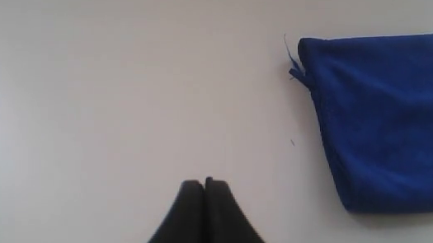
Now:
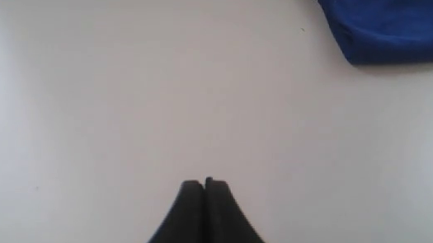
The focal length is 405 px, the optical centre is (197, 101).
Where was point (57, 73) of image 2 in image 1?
[7, 205]
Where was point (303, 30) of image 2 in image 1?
[294, 146]
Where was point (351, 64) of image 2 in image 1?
[349, 213]
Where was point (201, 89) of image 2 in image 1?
hidden
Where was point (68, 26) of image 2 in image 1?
[22, 120]
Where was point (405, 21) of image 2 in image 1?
[408, 150]
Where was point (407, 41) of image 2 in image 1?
[410, 192]
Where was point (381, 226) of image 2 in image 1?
out of view
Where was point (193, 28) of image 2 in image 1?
[170, 133]
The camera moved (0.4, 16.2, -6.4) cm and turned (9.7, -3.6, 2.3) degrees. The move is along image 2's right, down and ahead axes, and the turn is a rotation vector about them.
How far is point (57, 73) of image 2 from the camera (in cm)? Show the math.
Match in image 1: (7, 205)
Lens distortion: small
With the camera's turn undone = (7, 205) rotated by (-9.7, 3.6, -2.3) degrees = (33, 286)
Disparity in y = 286 - 73 = 213 px
Pixels from centre = 286 - 101 = 185 px
Depth = (focal length * move down - pixels from centre * move ahead) / disparity = (405 * 16.2 - 185 * (-6.4)) / 213 = (6561 - (-1184)) / 213 = 7745 / 213 = 36.4 cm
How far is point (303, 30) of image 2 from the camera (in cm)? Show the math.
Match in image 1: (294, 146)
Lens distortion: small
With the camera's turn undone = (294, 146) rotated by (-9.7, 3.6, -2.3) degrees = (328, 214)
Disparity in y = 214 - 30 = 184 px
Pixels from centre = 214 - 101 = 113 px
Depth = (focal length * move down - pixels from centre * move ahead) / disparity = (405 * 16.2 - 113 * (-6.4)) / 184 = (6561 - (-723.2)) / 184 = 7284.2 / 184 = 39.6 cm
